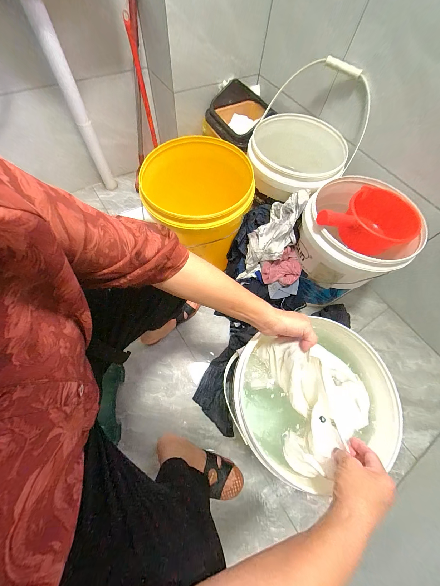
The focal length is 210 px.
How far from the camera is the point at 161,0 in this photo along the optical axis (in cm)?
55.6

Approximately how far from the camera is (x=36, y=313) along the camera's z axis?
20.2cm

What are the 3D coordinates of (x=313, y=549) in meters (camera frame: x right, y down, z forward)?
(0.097, 0.266, 0.222)

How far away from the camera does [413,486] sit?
56.4cm

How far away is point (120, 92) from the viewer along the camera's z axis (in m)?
0.77

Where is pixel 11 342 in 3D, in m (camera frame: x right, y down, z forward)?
(-0.170, 0.040, 0.176)

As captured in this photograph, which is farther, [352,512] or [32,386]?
[352,512]

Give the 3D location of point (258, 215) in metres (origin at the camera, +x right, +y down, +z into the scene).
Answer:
(0.122, -0.243, 0.677)

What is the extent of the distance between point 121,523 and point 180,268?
360 millimetres

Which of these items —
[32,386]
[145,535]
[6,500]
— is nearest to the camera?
[6,500]

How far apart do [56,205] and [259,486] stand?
29.59 inches

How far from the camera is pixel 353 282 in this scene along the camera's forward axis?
58.3 centimetres

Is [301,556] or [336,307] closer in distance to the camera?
[301,556]

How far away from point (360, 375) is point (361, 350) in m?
0.06

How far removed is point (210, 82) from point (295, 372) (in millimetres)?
944

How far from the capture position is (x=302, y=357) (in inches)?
14.96

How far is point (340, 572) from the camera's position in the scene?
211 mm

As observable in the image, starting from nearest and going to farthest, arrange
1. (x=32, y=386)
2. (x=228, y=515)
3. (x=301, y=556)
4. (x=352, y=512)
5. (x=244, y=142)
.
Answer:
(x=32, y=386) → (x=301, y=556) → (x=352, y=512) → (x=228, y=515) → (x=244, y=142)

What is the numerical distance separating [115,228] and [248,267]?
0.47 m

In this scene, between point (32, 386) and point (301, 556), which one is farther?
point (301, 556)

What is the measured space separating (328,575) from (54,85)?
118.0cm

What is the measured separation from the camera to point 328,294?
0.71 metres

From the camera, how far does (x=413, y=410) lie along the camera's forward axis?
67.0cm
